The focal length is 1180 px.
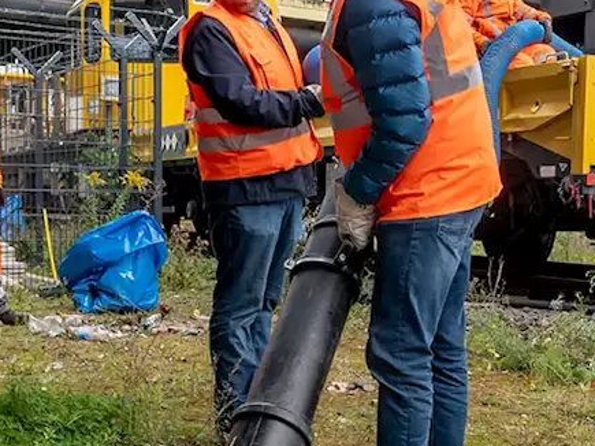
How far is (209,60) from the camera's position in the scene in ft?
14.6

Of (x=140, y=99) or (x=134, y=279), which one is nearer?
(x=134, y=279)

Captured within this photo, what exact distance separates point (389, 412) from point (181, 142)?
27.9ft

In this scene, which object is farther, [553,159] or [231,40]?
[553,159]

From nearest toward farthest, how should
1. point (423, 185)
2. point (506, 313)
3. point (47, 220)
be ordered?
point (423, 185), point (506, 313), point (47, 220)

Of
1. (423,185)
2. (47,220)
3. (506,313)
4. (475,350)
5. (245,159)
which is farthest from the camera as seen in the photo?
(47,220)

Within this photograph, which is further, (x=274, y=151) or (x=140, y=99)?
(x=140, y=99)

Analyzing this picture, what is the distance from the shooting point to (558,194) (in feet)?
26.9

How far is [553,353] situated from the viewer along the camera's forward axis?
6.22 metres

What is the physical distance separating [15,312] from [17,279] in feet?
6.90

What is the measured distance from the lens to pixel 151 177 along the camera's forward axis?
39.0 feet

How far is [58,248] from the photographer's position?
1160 centimetres

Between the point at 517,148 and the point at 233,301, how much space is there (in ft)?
14.6

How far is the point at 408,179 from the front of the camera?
10.8 feet

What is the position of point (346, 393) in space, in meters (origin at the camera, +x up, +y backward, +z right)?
(-0.84, -5.75, 0.24)

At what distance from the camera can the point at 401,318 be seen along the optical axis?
3.31 meters

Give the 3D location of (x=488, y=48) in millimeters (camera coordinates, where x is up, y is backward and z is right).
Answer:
(558, -3799, 616)

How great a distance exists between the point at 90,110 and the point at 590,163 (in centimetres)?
633

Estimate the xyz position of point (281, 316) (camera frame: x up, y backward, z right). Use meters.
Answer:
(-0.27, -3.42, -0.05)

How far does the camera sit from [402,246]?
3.28 metres

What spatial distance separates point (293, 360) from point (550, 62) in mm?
5459

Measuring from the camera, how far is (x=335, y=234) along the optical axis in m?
3.46

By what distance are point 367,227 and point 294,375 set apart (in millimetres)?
462
